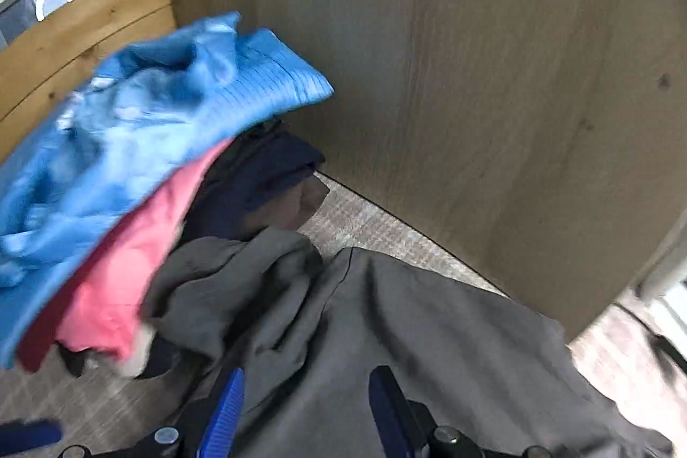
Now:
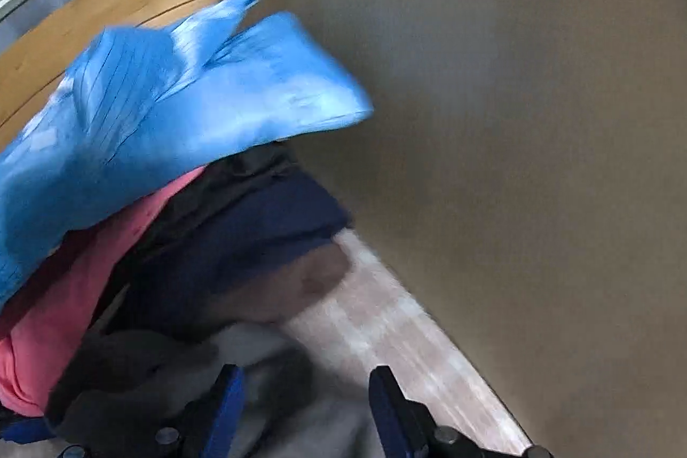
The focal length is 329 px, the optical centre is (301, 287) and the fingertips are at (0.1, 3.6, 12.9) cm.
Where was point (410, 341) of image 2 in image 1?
[377, 228]
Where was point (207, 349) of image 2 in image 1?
[257, 244]
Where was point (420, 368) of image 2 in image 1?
[387, 241]
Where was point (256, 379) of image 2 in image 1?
[290, 260]
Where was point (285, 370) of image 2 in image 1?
[310, 249]
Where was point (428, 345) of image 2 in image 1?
[389, 228]
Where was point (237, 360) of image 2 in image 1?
[280, 246]
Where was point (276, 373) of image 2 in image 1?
[305, 252]
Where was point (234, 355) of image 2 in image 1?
[274, 246]
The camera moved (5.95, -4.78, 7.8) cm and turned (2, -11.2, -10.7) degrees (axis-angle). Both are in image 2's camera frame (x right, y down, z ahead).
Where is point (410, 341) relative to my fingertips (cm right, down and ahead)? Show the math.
In image 1: (377, 228)
Lens distortion: small
With the camera's turn undone = (377, 228) rotated by (-2, 11.2, 10.7) degrees = (457, 258)
Parallax in y = 258 − 341 = -83 px
Pixels from centre = 258 − 287 = -29 px
Depth = (focal length × move down − pixels from centre × move ahead) ÷ parallax = (329 × (-4.78) − (-29) × 7.8) ÷ (-83) = (-1572.62 − (-226.2)) ÷ (-83) = -1346.42 ÷ (-83) = 16.2 cm
Right of the camera ≈ 5.6 cm
Down from the camera ≈ 2.8 cm
Offset = (right, down, depth) − fingertips = (5.6, 2.8, 16.2) − (0.1, 3.6, 12.9) = (5.5, -0.8, 3.3) cm
Would closing now pinch that exact spot? no
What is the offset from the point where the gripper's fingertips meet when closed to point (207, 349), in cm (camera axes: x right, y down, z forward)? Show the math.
In image 1: (257, 244)
Lens distortion: small
With the camera's turn undone = (257, 244) rotated by (-2, 11.2, 10.7) degrees = (329, 254)
Parallax in x = 329 − 207 = 122 px
Pixels from centre = 329 − 301 = 28 px
Depth = (focal length × move right − pixels from centre × move ahead) ÷ parallax = (329 × 5.95 − 28 × 7.8) ÷ 122 = (1957.55 − 218.4) ÷ 122 = 1739.15 ÷ 122 = 14.3 cm
Right of the camera ≈ -4.3 cm
Down from the camera ≈ 2.8 cm
Offset = (right, down, depth) − fingertips = (-4.3, 2.8, 14.3) − (0.1, 3.6, 12.9) = (-4.4, -0.8, 1.4) cm
Would closing now pinch that exact spot? no
